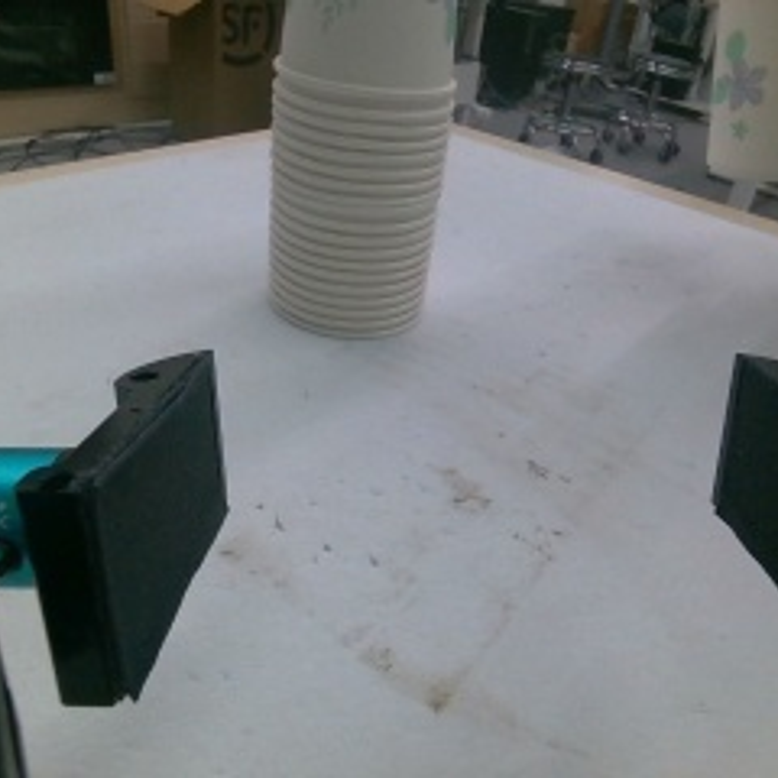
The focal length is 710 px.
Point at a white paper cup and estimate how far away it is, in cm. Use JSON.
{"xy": [358, 40], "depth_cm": 24.2}
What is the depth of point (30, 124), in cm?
239.5
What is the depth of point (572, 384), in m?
0.297
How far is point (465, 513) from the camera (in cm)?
22.2
